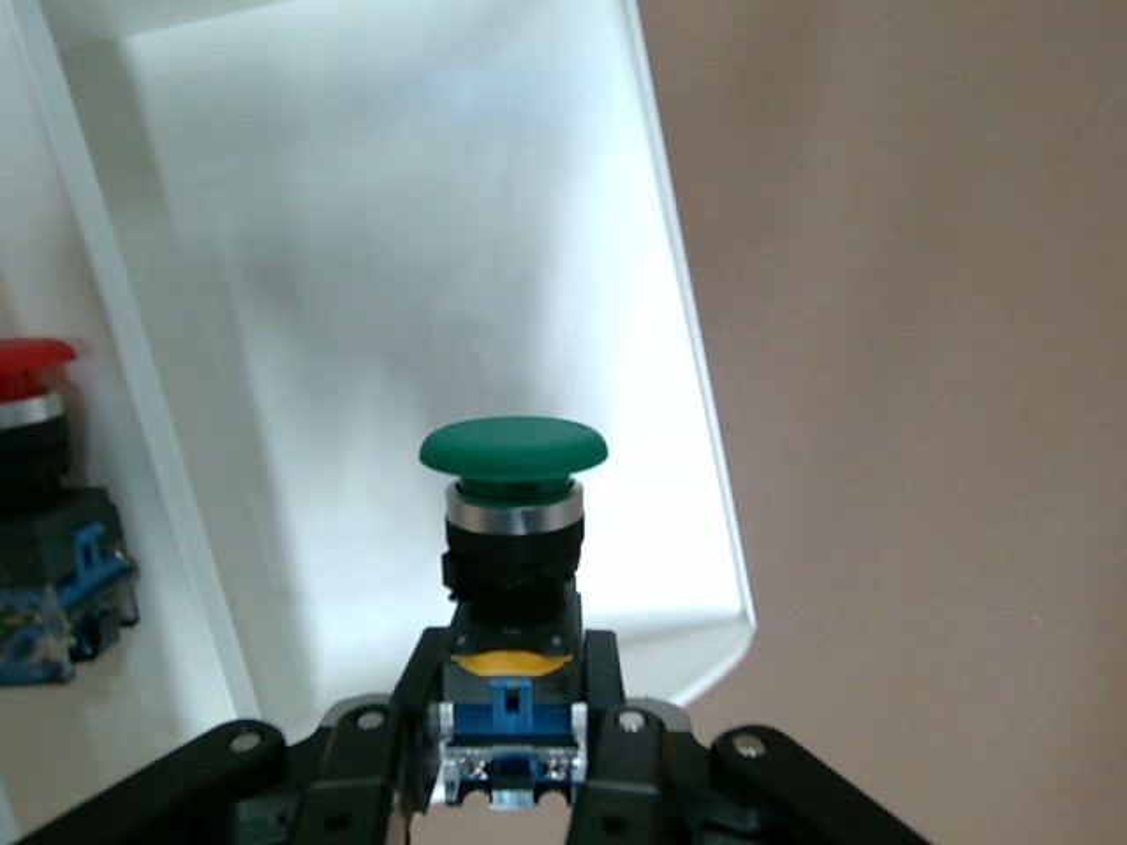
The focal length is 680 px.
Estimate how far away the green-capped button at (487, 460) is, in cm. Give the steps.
True size ≈ 3.9 cm
Endpoints: (421, 460), (603, 460)
Apparent size = 603 − 421 = 182 px
Distance = focal length × true size / apparent size = 680 × 3.9 / 182 = 14.6 cm
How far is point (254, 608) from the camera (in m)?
0.25
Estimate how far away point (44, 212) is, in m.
0.17
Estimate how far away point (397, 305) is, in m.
0.24
